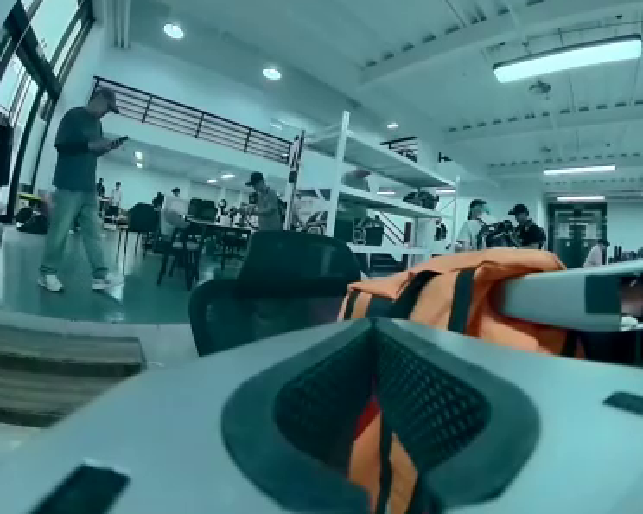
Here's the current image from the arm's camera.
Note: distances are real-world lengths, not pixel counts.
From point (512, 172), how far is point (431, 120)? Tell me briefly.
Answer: The distance of point (512, 172) from point (431, 120) is about 7.1 feet.
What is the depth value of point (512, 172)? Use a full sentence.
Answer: From the look of it, point (512, 172) is 12.6 feet from the camera.
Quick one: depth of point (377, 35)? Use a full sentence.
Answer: From the look of it, point (377, 35) is 5.6 feet from the camera.
